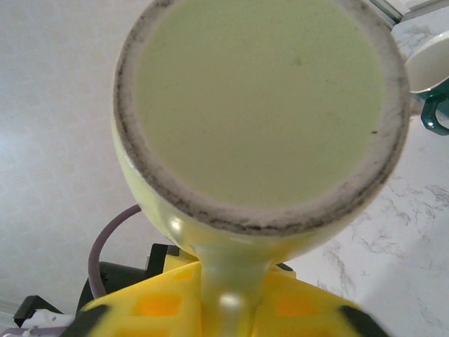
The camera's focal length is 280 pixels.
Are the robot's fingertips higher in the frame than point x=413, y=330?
Yes.
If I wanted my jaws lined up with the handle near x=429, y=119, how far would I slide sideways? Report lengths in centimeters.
For the handle near x=429, y=119: 23.6 centimeters right.
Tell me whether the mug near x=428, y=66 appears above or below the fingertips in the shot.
In the shot, the mug near x=428, y=66 is above the fingertips.
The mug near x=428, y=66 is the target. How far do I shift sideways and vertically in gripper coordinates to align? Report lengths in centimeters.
The gripper should go 25.1 centimeters right and 4.8 centimeters up.
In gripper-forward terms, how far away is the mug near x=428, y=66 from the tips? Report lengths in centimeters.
29.8 centimeters forward.
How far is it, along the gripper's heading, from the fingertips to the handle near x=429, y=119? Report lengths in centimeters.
Approx. 24.8 centimeters.
